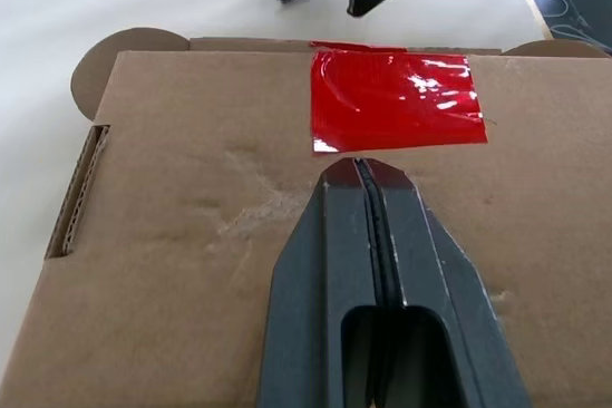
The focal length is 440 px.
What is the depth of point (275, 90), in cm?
11.9
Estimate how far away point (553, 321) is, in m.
0.089
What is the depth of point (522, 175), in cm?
11.1
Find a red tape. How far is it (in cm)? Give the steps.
Location: (397, 98)
Edge pixels: (310, 98), (478, 98)
Span in the image = 478 − 310 = 168 px
Physical span ≈ 4.8 cm
Distance from the camera = focal length × physical span / span in the image = 440 × 4.8 / 168 = 12.6 cm
